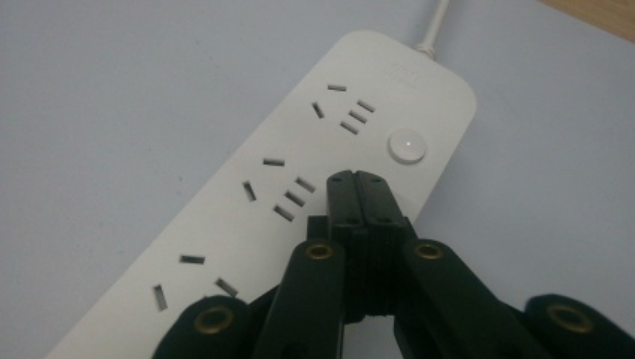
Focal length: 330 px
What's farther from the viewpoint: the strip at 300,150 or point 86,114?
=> Point 86,114
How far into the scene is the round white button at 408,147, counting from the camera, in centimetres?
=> Roughly 12.2 cm
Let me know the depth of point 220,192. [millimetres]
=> Roughly 110 mm
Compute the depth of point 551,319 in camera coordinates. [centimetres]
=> Roughly 5.4 cm
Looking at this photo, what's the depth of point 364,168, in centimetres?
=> Roughly 11.8 cm
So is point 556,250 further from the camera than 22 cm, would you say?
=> No
